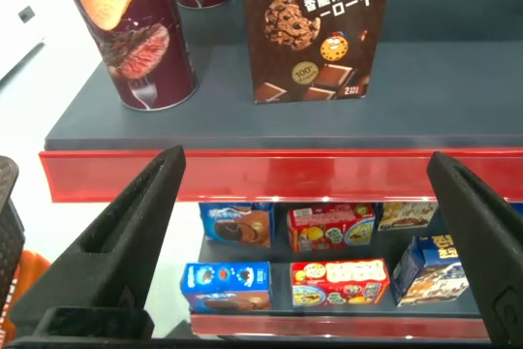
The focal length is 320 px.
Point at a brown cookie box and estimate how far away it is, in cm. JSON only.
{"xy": [291, 29], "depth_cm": 20.0}
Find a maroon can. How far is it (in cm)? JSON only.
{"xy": [136, 28], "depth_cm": 19.6}
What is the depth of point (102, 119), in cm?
24.3
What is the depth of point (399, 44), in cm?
28.9
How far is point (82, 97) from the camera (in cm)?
26.4
